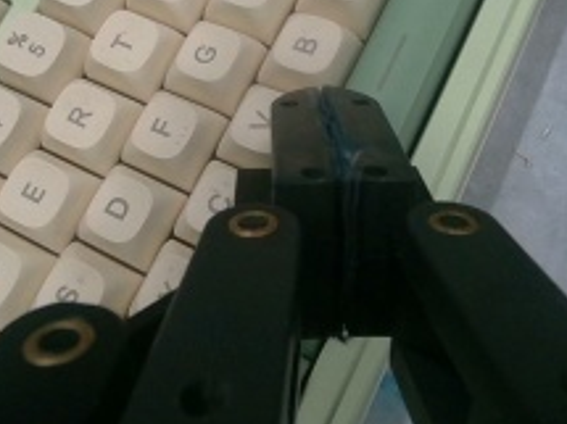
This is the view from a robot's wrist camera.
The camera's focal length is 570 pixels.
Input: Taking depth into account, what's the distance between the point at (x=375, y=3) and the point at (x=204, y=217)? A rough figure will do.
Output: approximately 2 inches
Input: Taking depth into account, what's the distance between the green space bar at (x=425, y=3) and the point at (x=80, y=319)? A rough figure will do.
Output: approximately 4 inches
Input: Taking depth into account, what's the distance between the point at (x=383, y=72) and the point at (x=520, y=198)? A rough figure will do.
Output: approximately 2 inches
